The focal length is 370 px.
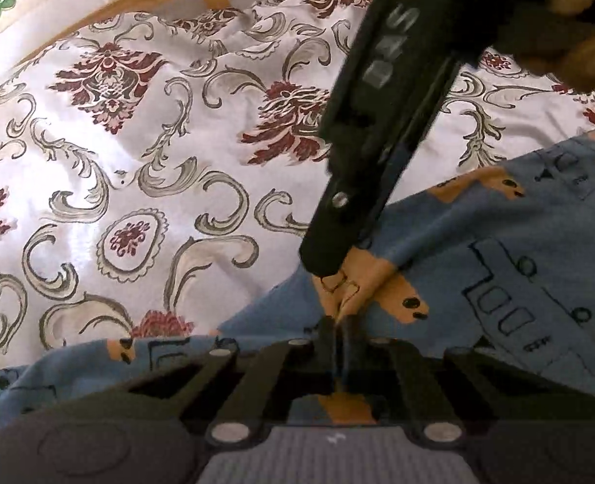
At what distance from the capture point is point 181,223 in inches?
10.18

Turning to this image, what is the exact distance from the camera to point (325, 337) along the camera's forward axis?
0.382 ft

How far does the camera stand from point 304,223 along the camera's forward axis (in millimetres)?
231

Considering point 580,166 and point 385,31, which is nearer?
point 385,31

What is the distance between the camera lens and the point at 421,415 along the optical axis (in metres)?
0.061

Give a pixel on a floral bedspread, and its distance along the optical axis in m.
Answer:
(139, 155), 0.355 m

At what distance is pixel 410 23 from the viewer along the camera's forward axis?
7.6 centimetres

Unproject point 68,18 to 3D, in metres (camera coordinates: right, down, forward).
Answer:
(-0.478, -0.440, 0.516)

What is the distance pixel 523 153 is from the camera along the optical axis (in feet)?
0.691

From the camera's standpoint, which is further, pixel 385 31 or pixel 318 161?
pixel 318 161

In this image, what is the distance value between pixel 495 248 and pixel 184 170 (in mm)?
260

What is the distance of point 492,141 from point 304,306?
7.29 inches

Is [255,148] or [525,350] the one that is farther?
[255,148]

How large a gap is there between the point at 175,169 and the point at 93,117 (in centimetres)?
15.6

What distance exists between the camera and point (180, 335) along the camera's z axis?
0.190 metres

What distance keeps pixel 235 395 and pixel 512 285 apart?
13.9 cm

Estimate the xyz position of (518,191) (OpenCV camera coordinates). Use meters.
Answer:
(0.125, -0.029, 0.177)

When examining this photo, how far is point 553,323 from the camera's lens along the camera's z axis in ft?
0.427
